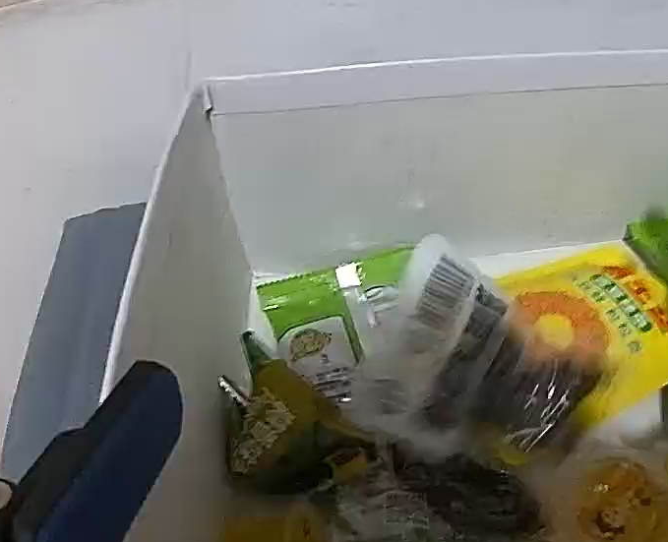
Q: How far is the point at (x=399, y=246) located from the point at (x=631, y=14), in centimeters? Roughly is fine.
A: 22 cm
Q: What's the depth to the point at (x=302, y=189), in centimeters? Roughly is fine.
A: 27 cm
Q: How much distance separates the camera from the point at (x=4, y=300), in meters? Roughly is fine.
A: 0.50 m
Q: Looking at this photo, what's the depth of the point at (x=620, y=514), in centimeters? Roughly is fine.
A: 18 cm
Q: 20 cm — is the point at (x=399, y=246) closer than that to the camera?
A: no
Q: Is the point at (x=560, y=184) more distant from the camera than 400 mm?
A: no
